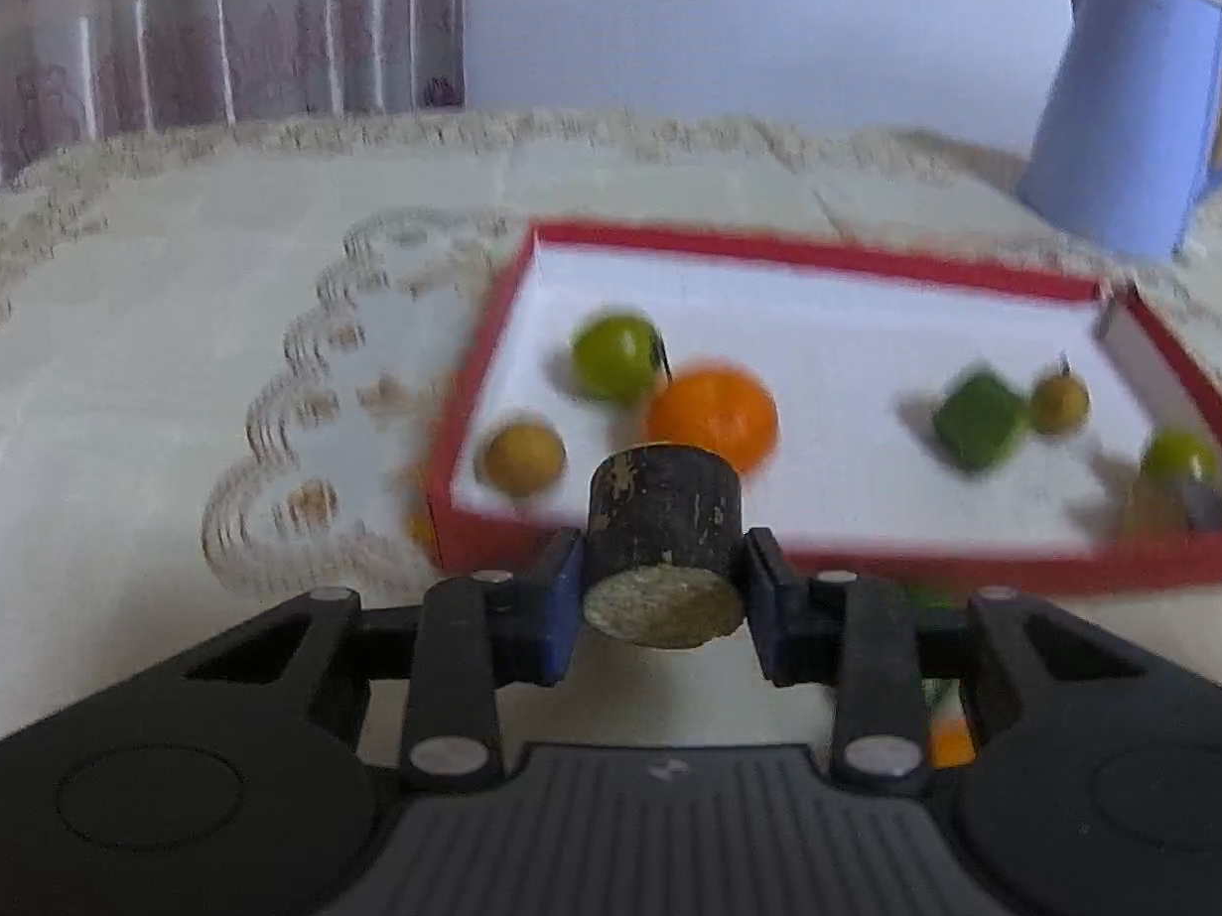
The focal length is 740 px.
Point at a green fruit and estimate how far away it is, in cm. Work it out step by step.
Location: (618, 355)
Endpoints: (573, 368), (663, 349)
Apparent size = √((663 − 573)² + (368 − 349)²) = 92 px
True size ≈ 3.3 cm
Distance from the camera = focal length × true size ÷ apparent size = 740 × 3.3 ÷ 92 = 26.5 cm
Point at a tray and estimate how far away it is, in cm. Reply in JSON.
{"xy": [856, 337], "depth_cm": 33.8}
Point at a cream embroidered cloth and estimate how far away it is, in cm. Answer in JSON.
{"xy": [89, 516], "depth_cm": 19.8}
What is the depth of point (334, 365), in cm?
28.8
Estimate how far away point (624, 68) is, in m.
1.175
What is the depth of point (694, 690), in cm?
18.5
